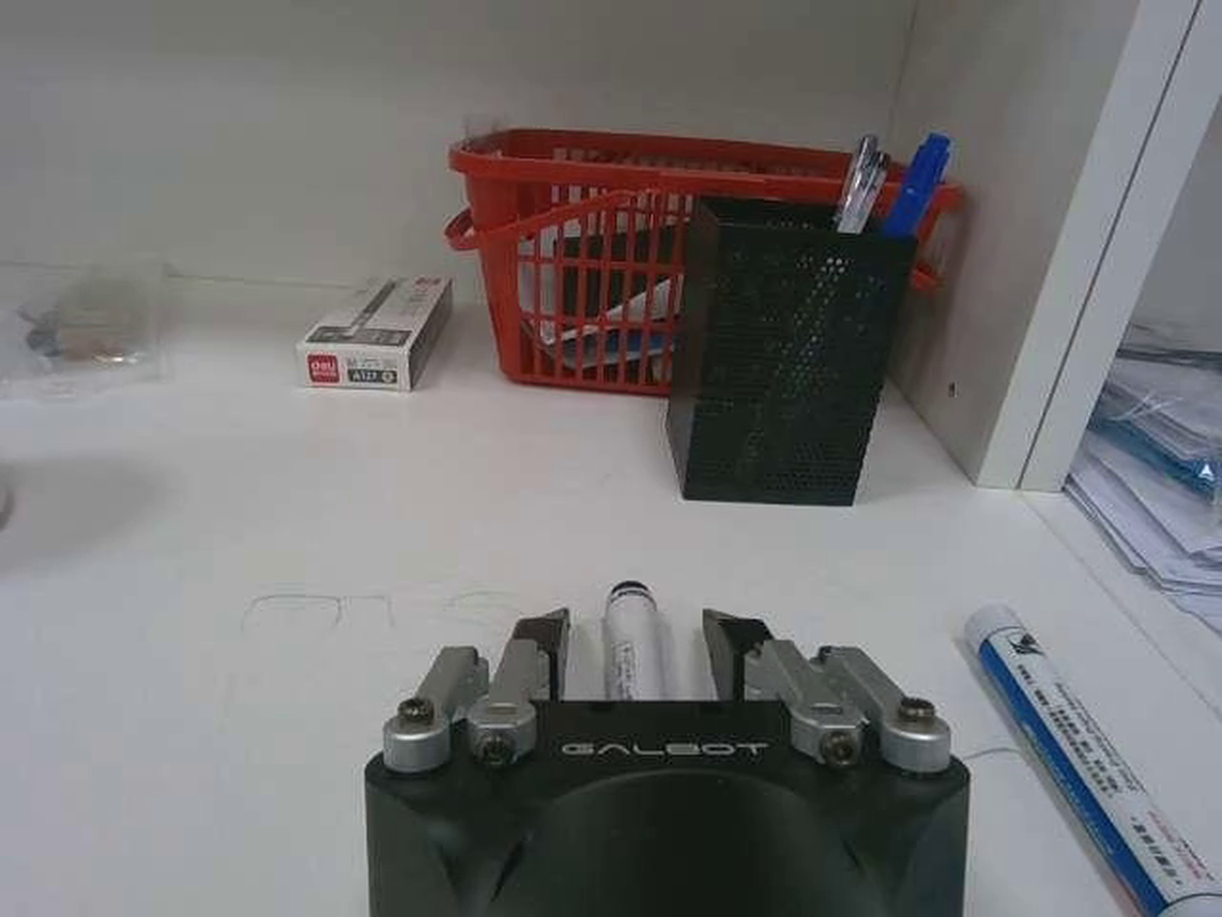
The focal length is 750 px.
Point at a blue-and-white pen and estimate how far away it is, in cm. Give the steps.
Pixel: (1079, 767)
Edge pixels: (1056, 786), (1112, 743)
Apparent size = √((1112 - 1056)² + (786 - 743)²) = 71 px
Real size ≈ 1.7 cm
Distance = focal length · real size / apparent size = 750 · 1.7 / 71 = 18.0 cm
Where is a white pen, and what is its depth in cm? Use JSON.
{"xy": [631, 616], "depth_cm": 21.8}
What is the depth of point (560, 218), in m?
0.335
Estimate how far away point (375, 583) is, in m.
0.247
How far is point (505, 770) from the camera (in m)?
0.120
